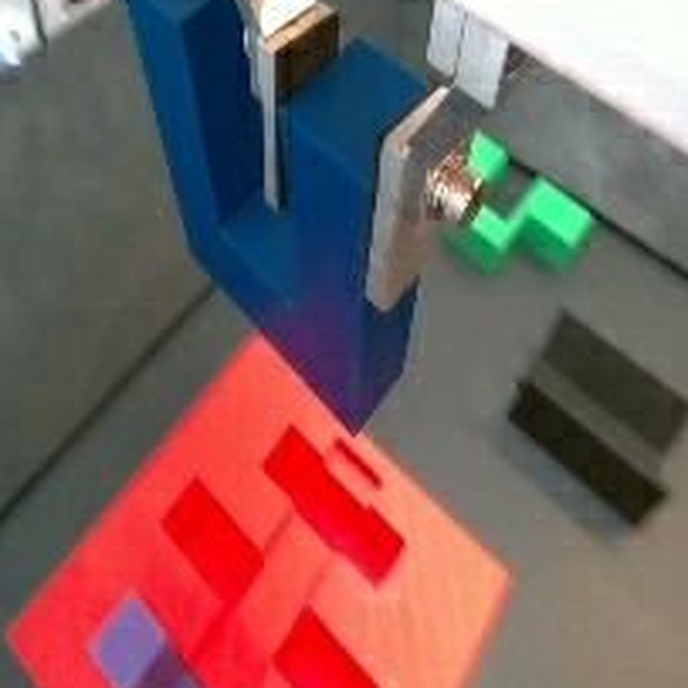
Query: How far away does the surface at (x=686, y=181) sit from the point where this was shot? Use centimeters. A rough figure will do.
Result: 56 cm
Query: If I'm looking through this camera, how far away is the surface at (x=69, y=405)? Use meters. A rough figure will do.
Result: 0.43 m
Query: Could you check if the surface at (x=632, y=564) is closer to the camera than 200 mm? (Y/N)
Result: N
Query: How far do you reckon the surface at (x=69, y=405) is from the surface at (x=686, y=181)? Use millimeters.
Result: 612 mm
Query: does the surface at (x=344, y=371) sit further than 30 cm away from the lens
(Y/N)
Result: N
